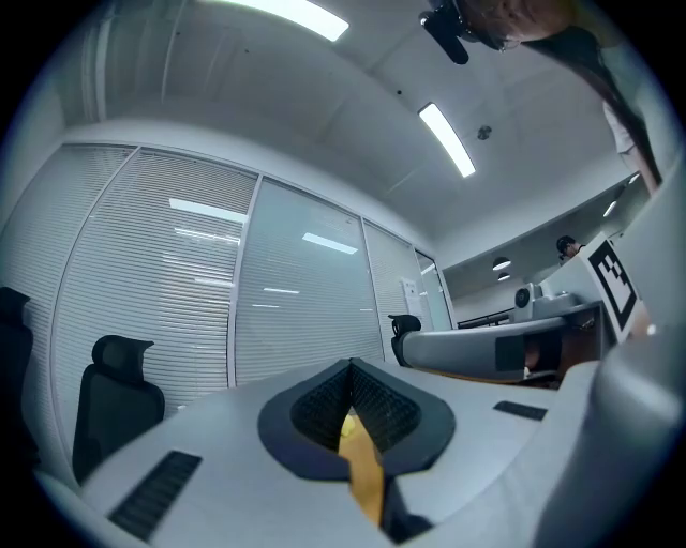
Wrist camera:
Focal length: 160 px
From where the camera sits, does point (x=368, y=305) lie nearer than point (x=402, y=217)?
Yep.
What is the direct line distance between point (x=225, y=168) and point (x=370, y=172), in cm?
218
Which would the camera see as farther away: point (x=472, y=238) or point (x=361, y=184)?
point (x=472, y=238)
Check whether point (x=225, y=168) lies at a greater depth than point (x=427, y=258).
Nope.
